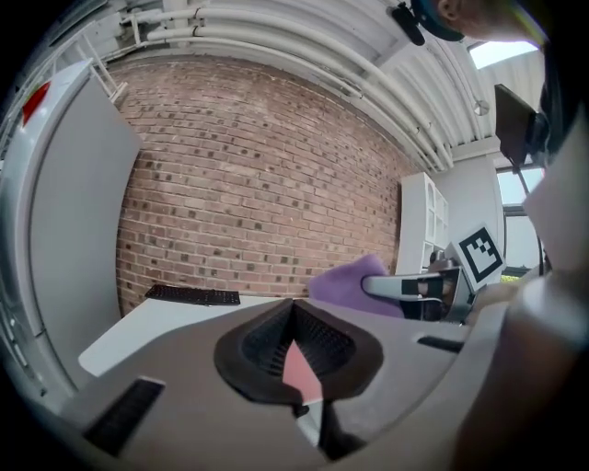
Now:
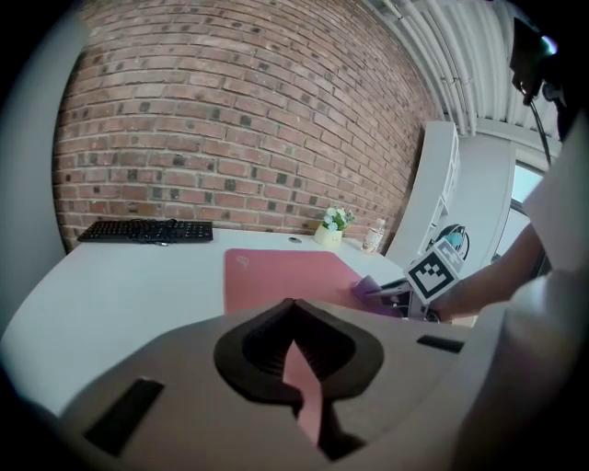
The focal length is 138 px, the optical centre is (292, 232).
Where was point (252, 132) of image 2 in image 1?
[263, 232]
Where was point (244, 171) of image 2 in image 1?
[259, 258]
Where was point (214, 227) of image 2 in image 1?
[240, 295]
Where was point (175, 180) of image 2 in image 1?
[214, 264]
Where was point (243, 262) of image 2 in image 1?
hidden
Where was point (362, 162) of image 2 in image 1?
[344, 235]
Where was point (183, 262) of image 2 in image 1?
hidden
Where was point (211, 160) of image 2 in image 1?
[238, 252]
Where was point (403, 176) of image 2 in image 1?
[388, 232]
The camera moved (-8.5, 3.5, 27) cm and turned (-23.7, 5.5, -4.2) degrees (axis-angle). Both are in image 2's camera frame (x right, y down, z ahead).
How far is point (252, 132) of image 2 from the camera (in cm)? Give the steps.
Match in image 1: (263, 232)
Lens distortion: too large to triangulate
Depth by eye ≈ 41.6 cm
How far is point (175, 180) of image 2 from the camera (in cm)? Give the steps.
Match in image 1: (214, 264)
Lens distortion: too large to triangulate
Depth by eye ≈ 37.0 cm
